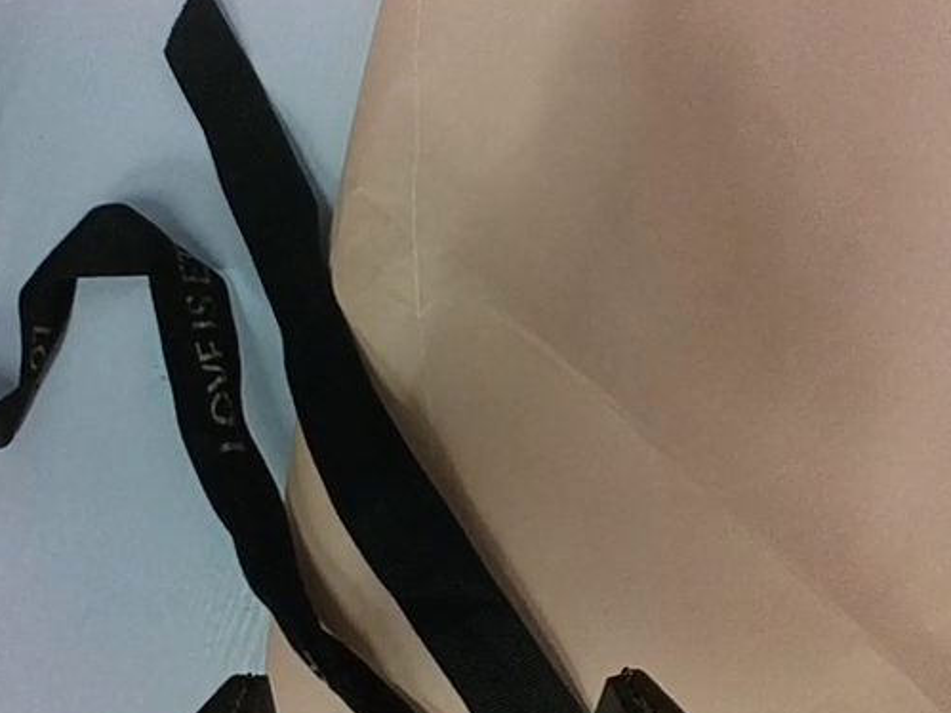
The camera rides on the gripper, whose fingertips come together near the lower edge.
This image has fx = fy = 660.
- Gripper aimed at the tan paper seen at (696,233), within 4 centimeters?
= No.
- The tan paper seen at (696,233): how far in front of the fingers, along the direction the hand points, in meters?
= 0.099
